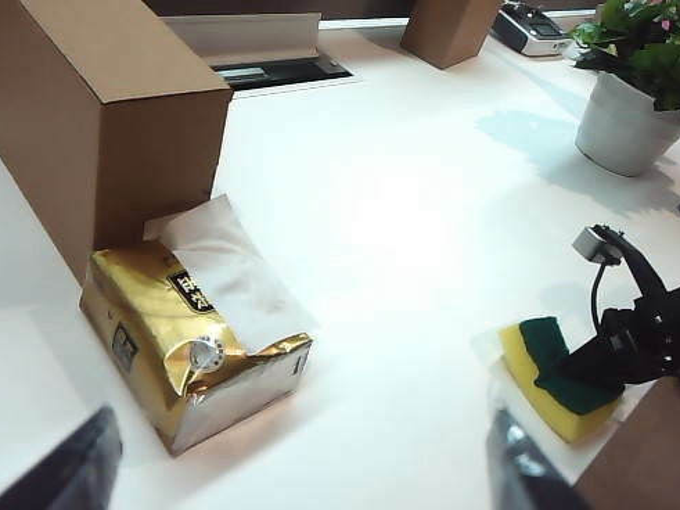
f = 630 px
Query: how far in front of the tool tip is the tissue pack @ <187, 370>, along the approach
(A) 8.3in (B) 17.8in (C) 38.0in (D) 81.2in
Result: (A) 8.3in
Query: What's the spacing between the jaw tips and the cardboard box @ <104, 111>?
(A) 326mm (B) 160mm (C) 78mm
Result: (A) 326mm
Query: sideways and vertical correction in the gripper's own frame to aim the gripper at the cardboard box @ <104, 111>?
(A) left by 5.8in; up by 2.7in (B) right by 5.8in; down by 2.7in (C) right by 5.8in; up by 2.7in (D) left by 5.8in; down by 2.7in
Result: (D) left by 5.8in; down by 2.7in
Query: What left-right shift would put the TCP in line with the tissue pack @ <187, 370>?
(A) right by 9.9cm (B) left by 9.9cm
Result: (B) left by 9.9cm
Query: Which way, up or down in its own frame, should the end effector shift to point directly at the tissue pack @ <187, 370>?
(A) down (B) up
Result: (A) down
